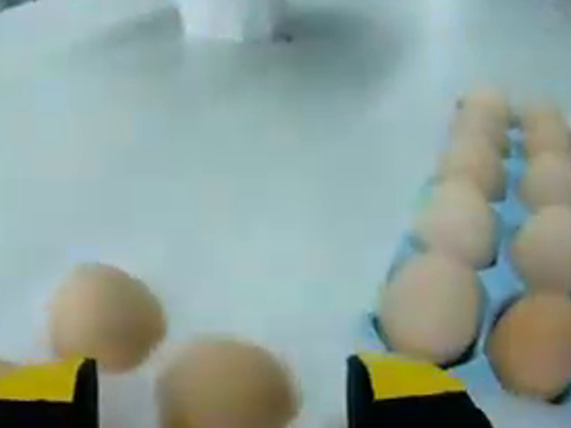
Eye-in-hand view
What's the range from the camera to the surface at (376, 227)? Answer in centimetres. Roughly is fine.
25 centimetres
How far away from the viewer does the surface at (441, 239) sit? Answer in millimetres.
181 millimetres
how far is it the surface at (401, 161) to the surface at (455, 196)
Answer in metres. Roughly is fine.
0.12 metres
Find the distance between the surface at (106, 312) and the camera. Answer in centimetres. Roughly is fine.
13 centimetres
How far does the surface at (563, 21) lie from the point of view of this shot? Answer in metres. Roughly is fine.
0.78 metres
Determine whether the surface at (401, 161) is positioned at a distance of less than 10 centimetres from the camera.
No
